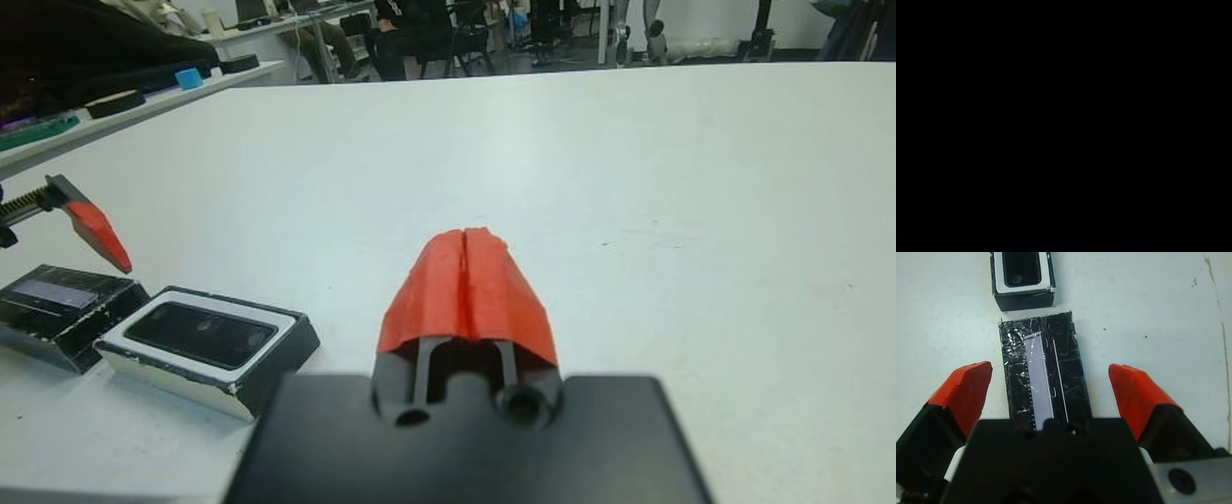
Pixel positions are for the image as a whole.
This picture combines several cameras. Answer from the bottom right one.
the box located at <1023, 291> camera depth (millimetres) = 129
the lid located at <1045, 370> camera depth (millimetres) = 117
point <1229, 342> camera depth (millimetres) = 157
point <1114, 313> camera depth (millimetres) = 154
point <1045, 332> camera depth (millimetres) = 121
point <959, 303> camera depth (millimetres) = 147
